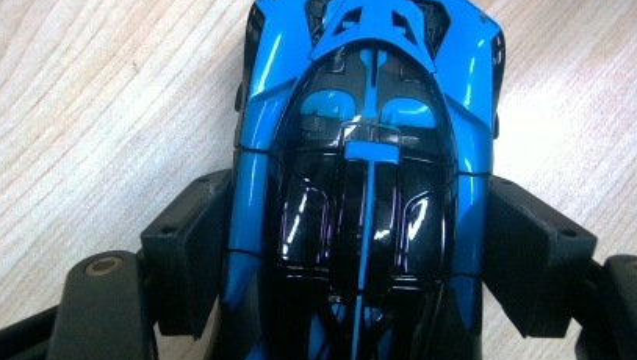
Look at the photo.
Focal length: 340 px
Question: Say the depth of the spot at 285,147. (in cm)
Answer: about 7.5cm

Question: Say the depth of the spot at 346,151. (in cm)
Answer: about 7.1cm

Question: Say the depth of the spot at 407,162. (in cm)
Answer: about 7.2cm

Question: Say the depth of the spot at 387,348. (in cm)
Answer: about 6.9cm

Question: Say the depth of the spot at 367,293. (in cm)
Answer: about 6.8cm

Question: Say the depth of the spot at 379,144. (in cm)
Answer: about 7.2cm

